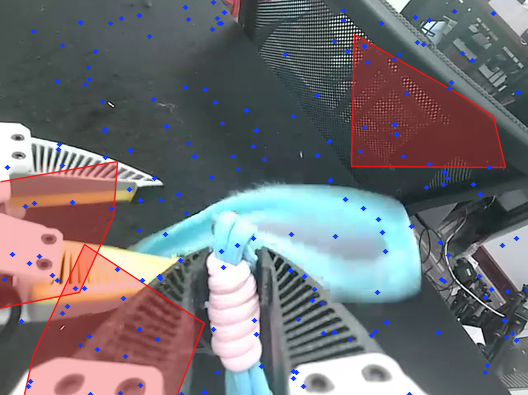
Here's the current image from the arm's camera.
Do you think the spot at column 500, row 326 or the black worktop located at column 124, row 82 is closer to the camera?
The spot at column 500, row 326 and the black worktop located at column 124, row 82 differ in depth, and the closer of them is the black worktop located at column 124, row 82.
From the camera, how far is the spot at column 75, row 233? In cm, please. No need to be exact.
The z-distance from the camera to the spot at column 75, row 233 is 34 cm.
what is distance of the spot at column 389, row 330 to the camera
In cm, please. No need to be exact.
Measured from the camera, the spot at column 389, row 330 is 42 cm away.
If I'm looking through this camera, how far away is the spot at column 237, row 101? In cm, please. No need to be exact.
The distance between the lens and the spot at column 237, row 101 is 50 cm.
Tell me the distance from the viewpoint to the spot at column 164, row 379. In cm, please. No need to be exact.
The range from the camera to the spot at column 164, row 379 is 8 cm.
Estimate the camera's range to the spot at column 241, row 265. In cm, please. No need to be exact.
The photo places the spot at column 241, row 265 at a depth of 13 cm.
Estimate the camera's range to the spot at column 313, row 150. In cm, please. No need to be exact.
The distance from the camera to the spot at column 313, row 150 comes out to 51 cm.
